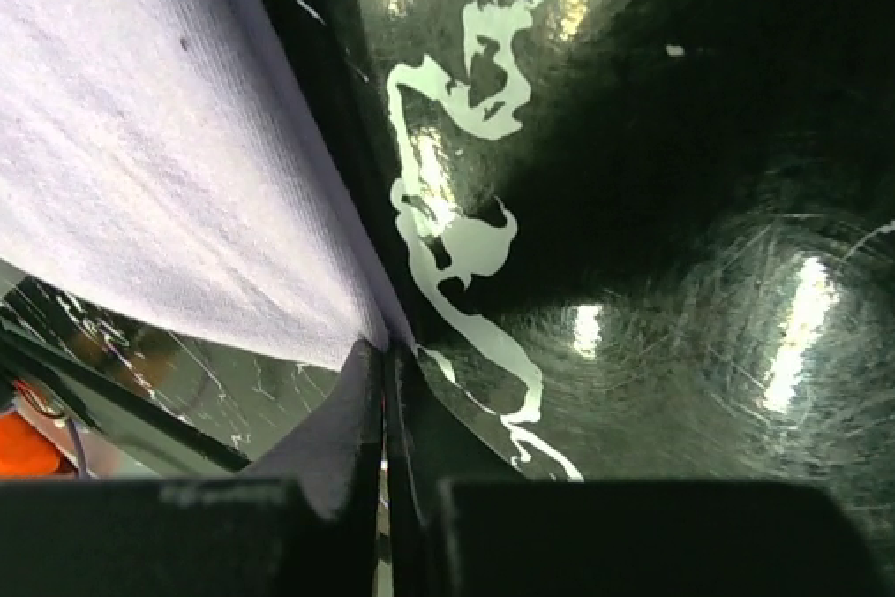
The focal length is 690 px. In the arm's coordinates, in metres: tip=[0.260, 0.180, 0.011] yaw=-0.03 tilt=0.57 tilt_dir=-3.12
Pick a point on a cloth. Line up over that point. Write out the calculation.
Cloth: at (41, 62)
Going straight down, the gripper lands at: (396, 336)
Offset right in the picture ≈ -0.074 m
Offset up in the picture ≈ 0.050 m
Picture right, in the arm's axes = (cos(yaw), sin(yaw)) = (cos(-0.03), sin(-0.03)) = (1.000, -0.030)
Picture up, in the arm's axes = (-sin(yaw), cos(yaw)) = (0.030, 1.000)
Move = offset right × picture right + offset up × picture up = -0.074 × (1.000, -0.030) + 0.050 × (0.030, 1.000) = (-0.072, 0.052) m
New position = tip + move = (0.260, 0.180) + (-0.072, 0.052) = (0.188, 0.232) m
Length of the move = √((-0.072)² + 0.052²) = 0.089 m
Lined up to begin with (within 0.02 m)? 0.089 ≥ 0.02, so no
